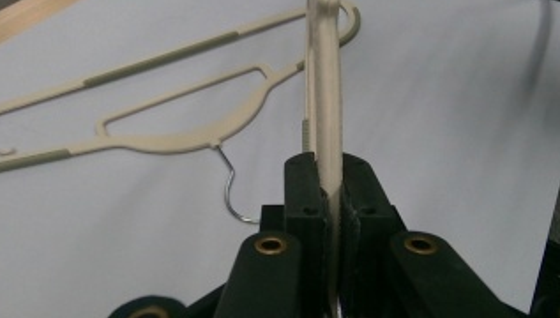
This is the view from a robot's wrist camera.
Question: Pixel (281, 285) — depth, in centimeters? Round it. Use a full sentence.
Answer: The camera is separated from pixel (281, 285) by 6cm.

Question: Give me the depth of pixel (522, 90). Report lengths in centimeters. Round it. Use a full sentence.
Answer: Pixel (522, 90) appears at a camera distance of 33cm.

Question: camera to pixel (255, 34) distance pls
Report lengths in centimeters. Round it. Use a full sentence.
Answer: The camera sees pixel (255, 34) at a depth of 39cm.

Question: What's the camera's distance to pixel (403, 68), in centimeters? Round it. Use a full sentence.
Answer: The z-distance from the camera to pixel (403, 68) is 35cm.

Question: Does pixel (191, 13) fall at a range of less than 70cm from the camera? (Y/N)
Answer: Y

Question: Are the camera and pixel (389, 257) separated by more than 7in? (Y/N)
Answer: N

